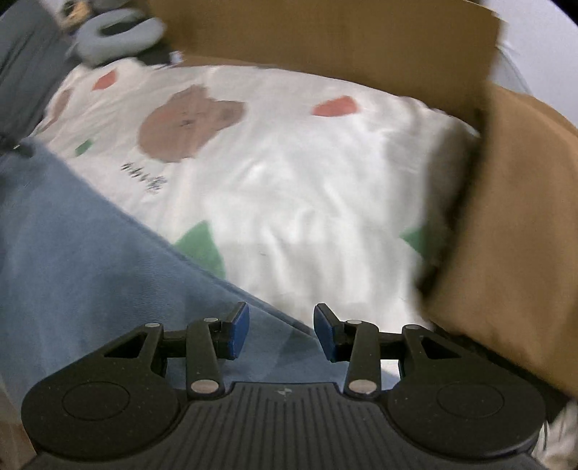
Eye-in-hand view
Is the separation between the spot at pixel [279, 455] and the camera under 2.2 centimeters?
No
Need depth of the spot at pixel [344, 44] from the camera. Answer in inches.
14.0 inches
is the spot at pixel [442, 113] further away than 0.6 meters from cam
No
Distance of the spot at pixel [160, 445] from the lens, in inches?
1.4 inches
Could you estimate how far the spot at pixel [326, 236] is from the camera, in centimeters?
23.3 centimeters
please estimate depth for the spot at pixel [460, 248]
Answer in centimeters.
15.2 centimeters
